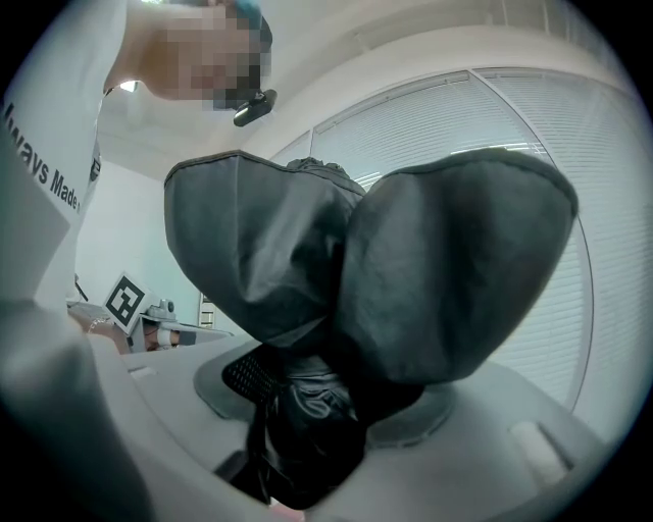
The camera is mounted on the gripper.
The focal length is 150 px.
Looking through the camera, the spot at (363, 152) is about 68.9 centimeters away.
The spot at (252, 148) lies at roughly 178.1 centimeters from the camera.
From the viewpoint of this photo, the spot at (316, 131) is 98.9 centimeters away.
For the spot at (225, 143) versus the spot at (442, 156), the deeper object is the spot at (225, 143).
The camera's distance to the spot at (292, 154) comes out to 108.4 centimeters.
